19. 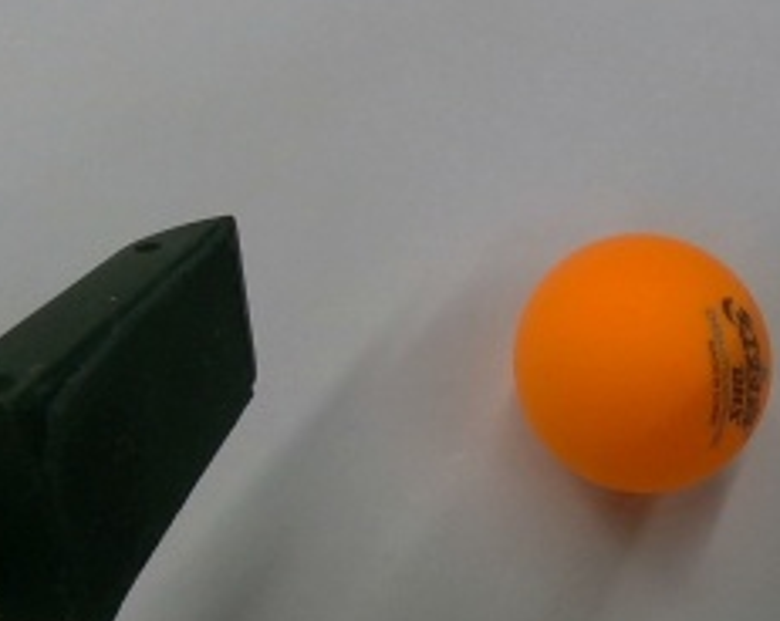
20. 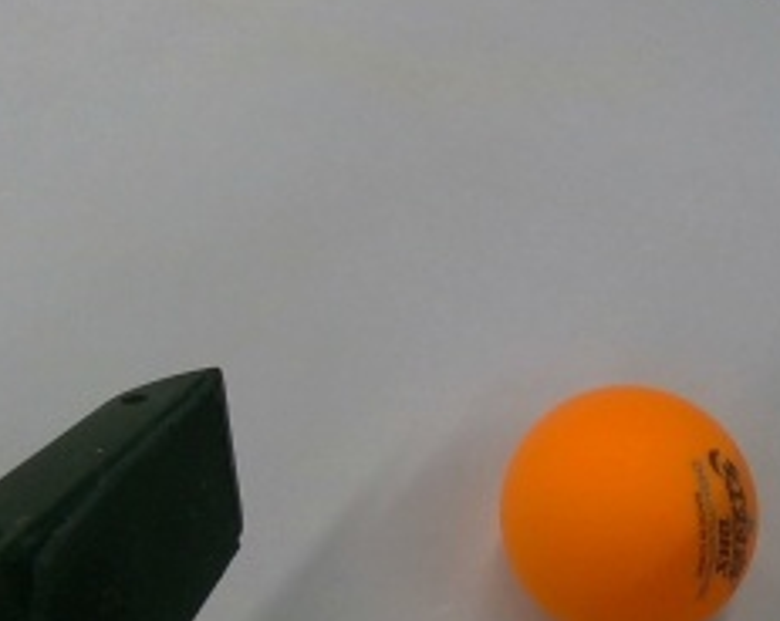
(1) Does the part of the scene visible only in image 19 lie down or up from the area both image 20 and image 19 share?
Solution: Down.
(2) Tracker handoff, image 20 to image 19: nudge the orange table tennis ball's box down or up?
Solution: Up.
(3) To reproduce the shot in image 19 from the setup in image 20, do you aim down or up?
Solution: Down.
